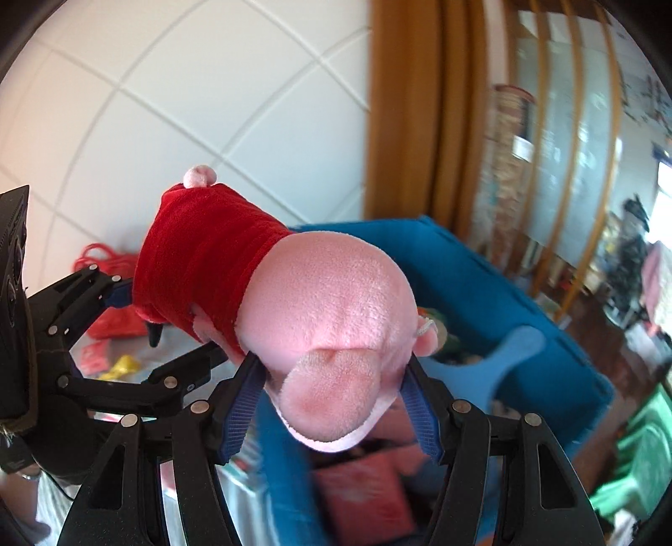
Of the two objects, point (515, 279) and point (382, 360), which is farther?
point (515, 279)

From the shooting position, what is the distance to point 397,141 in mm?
688

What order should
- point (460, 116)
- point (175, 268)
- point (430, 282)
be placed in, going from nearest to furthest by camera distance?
point (175, 268)
point (430, 282)
point (460, 116)

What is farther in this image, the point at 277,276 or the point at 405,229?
the point at 405,229

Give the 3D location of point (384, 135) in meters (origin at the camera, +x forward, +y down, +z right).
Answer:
(0.661, -0.442, 0.156)

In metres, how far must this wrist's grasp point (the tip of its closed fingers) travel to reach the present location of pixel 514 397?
0.40

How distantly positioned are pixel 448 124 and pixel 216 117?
28.22 inches

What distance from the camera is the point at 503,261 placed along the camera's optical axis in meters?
1.07

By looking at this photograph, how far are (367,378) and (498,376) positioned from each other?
285mm

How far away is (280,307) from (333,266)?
27 millimetres

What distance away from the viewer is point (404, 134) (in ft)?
2.23

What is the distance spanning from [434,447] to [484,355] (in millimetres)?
435

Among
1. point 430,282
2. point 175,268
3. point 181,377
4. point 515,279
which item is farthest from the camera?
point 515,279

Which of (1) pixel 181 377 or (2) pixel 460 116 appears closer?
(1) pixel 181 377

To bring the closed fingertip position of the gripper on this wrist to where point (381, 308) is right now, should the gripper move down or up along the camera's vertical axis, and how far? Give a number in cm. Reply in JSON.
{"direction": "up", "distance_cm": 2.8}

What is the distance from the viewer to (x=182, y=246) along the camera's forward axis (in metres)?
0.12

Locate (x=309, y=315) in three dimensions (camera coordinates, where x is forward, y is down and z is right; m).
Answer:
(0.098, 0.011, -0.008)

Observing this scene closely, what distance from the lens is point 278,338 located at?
0.326 ft

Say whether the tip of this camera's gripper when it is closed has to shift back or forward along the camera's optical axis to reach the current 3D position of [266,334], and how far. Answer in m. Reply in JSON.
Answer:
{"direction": "back", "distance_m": 0.028}

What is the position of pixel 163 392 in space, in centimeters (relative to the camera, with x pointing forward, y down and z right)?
(8.4, 4.4, -6.9)

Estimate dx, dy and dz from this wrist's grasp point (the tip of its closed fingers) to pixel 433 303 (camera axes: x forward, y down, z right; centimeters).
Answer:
(43.3, 0.4, 23.4)

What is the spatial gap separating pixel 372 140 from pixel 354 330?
29.48 inches

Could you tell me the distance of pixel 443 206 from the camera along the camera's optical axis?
84.8cm

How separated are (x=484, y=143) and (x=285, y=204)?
0.79m

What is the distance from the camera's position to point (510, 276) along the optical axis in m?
1.24

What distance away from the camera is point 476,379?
0.908ft

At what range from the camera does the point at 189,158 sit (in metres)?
0.58
